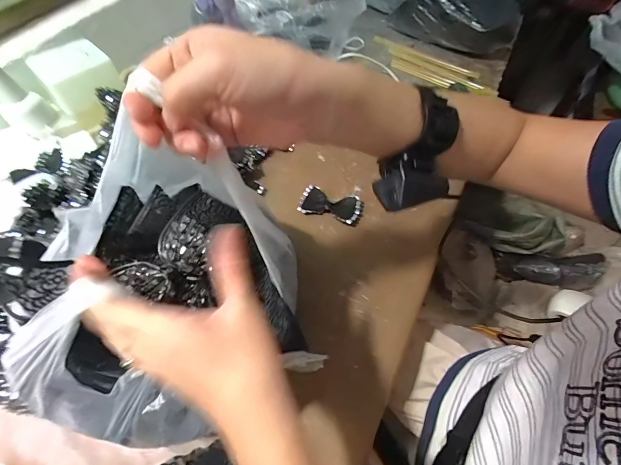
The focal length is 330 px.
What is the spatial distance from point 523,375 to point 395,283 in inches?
7.33

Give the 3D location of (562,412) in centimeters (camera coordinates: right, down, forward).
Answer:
(19.3, 13.8, 25.4)

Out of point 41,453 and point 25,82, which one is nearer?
point 41,453

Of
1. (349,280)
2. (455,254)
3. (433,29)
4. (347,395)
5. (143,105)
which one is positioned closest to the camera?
(143,105)

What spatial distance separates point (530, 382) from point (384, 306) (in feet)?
0.601

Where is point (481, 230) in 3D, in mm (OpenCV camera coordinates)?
(594, -8, 1152)

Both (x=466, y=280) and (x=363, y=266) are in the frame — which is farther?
(x=466, y=280)

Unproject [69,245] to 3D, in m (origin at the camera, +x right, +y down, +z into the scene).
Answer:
(-0.216, 0.011, 0.297)

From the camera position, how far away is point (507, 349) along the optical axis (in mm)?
477

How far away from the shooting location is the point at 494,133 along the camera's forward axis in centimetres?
30.8

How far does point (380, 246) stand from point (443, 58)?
53.2 centimetres

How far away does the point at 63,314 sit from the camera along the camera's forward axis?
0.211 meters

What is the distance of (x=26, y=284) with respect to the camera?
0.259 meters

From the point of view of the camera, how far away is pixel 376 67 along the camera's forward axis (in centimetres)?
75.1

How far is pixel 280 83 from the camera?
185 mm

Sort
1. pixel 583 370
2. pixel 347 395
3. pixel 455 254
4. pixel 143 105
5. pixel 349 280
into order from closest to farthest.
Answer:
pixel 143 105 < pixel 583 370 < pixel 347 395 < pixel 349 280 < pixel 455 254

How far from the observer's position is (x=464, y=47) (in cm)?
75.4

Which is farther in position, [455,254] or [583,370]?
[455,254]

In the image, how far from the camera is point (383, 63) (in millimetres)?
753

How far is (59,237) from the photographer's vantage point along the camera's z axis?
0.283 metres

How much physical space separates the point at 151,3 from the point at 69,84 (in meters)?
0.331

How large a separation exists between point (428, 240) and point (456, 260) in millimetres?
731

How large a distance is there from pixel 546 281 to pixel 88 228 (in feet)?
4.136
